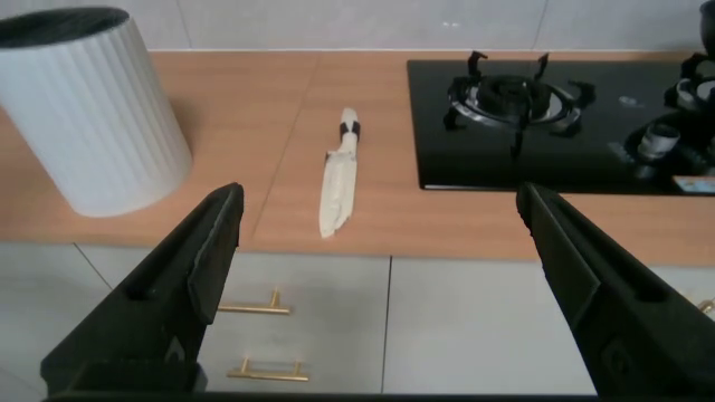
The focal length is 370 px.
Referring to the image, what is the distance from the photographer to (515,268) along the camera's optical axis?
0.379 metres

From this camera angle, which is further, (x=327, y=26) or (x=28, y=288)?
(x=327, y=26)

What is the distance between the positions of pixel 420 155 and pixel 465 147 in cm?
6.8

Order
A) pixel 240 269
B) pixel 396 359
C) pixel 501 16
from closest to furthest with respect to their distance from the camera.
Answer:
1. pixel 240 269
2. pixel 396 359
3. pixel 501 16

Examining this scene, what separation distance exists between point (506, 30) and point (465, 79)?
0.249 m

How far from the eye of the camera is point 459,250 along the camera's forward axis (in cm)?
37.1

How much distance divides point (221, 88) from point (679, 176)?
71.8 centimetres

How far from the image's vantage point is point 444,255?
369mm

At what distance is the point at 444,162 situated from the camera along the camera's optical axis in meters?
0.481

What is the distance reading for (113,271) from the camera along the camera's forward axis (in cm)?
44.5

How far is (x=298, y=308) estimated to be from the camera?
1.593 ft

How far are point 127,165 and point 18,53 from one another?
0.451 feet

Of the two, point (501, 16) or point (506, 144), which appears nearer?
point (506, 144)

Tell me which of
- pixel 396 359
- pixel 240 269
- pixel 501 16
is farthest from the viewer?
pixel 501 16

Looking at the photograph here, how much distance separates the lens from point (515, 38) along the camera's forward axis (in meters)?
0.804

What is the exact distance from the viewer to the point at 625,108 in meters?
0.588

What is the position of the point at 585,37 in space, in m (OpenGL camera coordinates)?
(0.505, 0.358, -0.792)

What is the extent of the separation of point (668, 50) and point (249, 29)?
3.070ft

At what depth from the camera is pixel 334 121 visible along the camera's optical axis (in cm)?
57.6

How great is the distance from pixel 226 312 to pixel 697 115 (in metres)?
0.773

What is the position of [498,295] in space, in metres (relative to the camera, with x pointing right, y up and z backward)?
(0.168, -0.112, -0.426)

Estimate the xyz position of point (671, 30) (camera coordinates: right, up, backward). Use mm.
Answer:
(676, 363, -773)
